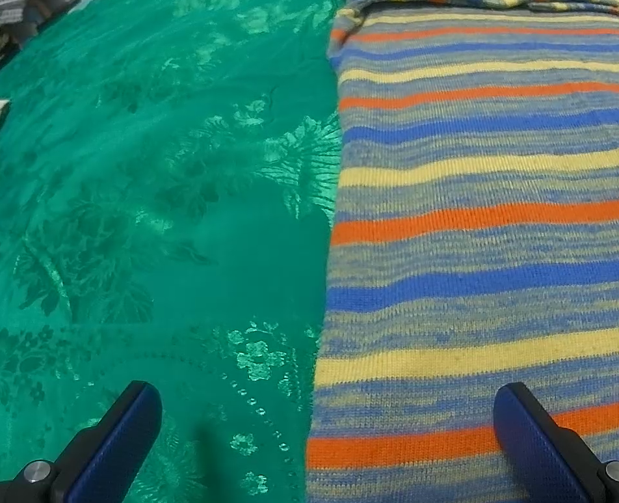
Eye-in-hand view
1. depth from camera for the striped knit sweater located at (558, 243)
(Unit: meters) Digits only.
0.124
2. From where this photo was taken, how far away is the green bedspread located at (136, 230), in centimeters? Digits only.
19.3
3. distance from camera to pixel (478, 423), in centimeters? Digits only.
10.2
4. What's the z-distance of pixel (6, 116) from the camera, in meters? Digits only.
0.448
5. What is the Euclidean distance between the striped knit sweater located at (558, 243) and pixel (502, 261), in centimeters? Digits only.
2.4
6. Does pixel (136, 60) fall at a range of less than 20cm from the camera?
no
